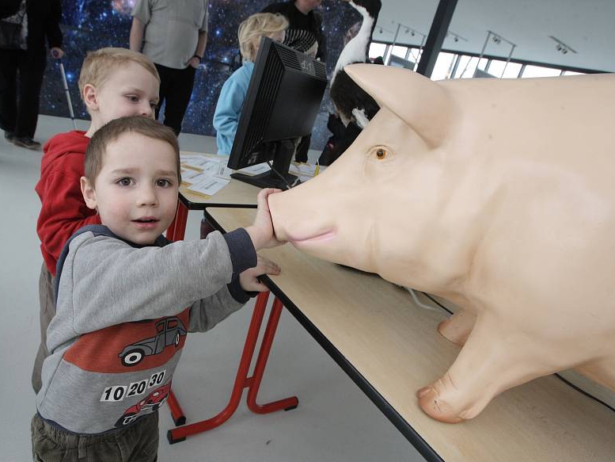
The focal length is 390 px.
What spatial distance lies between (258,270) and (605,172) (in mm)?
624

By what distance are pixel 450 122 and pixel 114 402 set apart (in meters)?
0.75

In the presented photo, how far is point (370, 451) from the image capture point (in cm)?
136

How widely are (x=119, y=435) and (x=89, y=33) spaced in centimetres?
412

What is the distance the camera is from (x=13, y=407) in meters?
1.17

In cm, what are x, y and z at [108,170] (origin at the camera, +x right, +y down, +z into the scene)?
(-35, -11, 69)

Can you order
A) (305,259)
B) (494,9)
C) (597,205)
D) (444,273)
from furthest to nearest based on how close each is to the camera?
(494,9) > (305,259) > (444,273) > (597,205)

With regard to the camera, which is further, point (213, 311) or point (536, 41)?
point (536, 41)

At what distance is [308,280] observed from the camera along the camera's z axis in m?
0.90

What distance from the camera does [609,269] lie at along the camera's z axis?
0.50m

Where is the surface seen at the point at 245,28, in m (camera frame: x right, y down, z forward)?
(-0.30, -0.97, 1.88)

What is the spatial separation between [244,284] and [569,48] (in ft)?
18.2

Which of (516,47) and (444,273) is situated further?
(516,47)

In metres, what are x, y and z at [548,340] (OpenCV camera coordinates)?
(0.34, 0.15, 0.55)

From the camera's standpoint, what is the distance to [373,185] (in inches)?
24.8

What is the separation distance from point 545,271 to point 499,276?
58 mm

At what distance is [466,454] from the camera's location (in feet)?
1.83

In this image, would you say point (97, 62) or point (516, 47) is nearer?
point (97, 62)

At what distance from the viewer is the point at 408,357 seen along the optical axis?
2.38 ft

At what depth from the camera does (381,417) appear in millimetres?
1514

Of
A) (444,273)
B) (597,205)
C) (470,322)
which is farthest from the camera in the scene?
(470,322)

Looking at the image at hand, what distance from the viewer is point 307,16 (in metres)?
2.45

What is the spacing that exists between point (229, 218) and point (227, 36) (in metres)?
3.97
